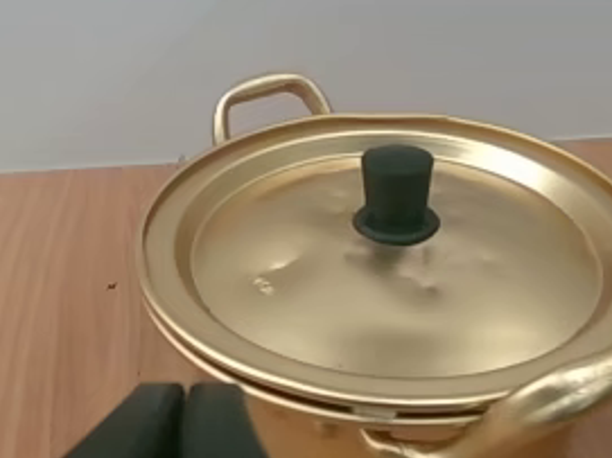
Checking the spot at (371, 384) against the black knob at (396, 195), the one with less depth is the spot at (371, 384).
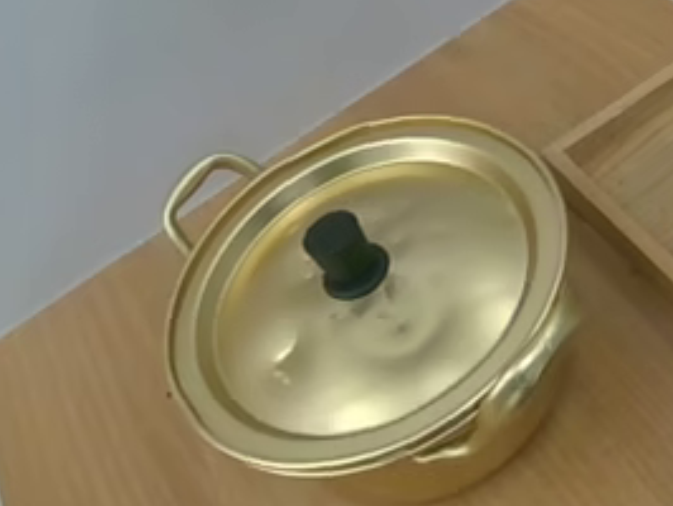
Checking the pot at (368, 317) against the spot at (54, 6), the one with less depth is the pot at (368, 317).
